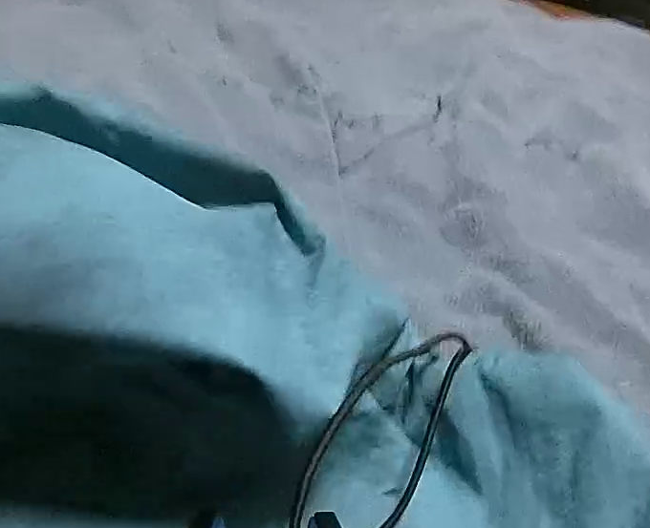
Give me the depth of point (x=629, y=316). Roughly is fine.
291 millimeters
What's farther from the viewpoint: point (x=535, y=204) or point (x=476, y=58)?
point (x=476, y=58)
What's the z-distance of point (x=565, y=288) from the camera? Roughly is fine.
306 millimeters
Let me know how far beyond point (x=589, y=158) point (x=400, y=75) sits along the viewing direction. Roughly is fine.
118 millimeters
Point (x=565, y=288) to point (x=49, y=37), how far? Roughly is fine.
544 millimeters
